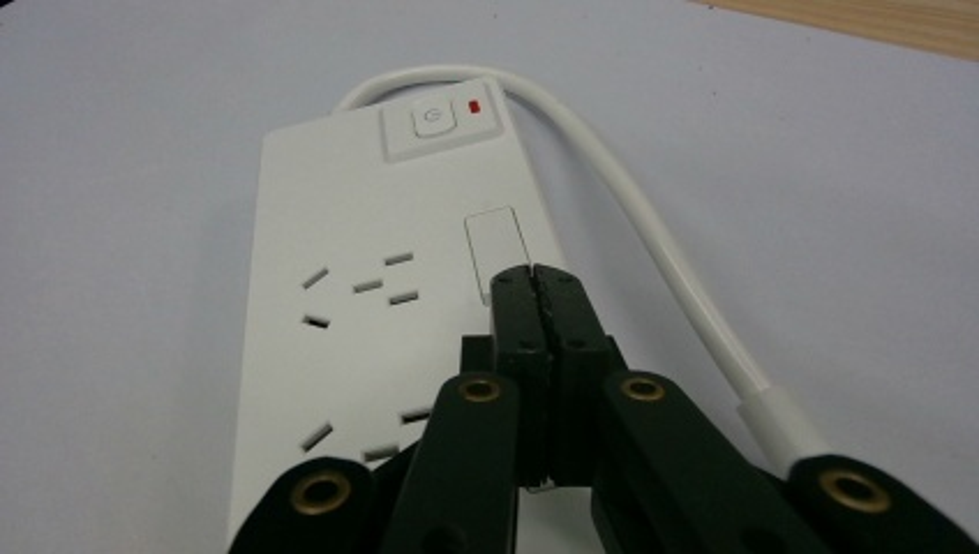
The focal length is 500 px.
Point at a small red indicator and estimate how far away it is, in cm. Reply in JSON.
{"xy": [476, 109], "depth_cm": 16.1}
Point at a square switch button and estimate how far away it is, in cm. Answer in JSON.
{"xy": [428, 123], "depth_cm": 15.9}
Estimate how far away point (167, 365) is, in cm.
15.6
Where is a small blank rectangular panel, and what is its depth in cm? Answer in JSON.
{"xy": [497, 248], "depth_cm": 13.1}
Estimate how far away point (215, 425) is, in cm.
14.2
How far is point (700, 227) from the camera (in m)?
0.16
